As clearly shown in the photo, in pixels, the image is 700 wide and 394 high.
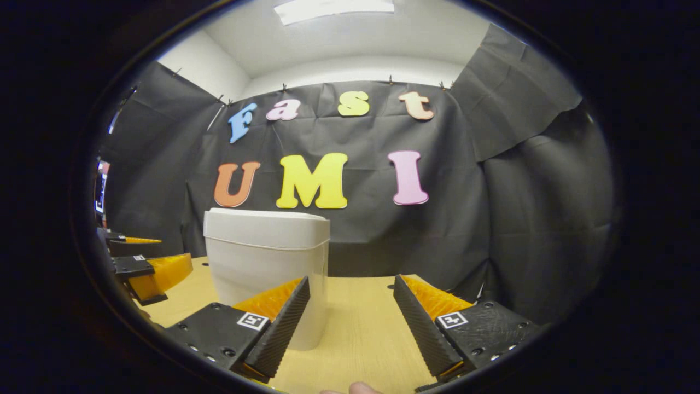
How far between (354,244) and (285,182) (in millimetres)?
490

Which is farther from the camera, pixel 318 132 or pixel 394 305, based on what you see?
pixel 318 132

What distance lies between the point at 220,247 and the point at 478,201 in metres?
0.984

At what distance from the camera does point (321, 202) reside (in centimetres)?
81.2

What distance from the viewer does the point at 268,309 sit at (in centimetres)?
8.6

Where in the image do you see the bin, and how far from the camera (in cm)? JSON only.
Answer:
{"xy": [257, 273], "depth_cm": 19.3}

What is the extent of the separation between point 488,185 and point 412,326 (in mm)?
916

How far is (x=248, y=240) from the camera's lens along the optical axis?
0.199 metres

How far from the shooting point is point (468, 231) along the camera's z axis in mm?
710

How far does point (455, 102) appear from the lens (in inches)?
31.28

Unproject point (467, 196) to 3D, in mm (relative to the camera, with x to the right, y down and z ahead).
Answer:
(573, -42, 736)

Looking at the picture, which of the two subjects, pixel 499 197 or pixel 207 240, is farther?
pixel 499 197

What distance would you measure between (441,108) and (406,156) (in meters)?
0.482

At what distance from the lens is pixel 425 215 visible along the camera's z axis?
2.478 ft

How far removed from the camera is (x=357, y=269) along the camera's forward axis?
2.457ft

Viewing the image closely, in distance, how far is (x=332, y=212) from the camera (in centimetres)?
80.1

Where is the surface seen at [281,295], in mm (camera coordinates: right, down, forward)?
(-55, 81, 111)

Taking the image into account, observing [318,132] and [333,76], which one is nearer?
[318,132]
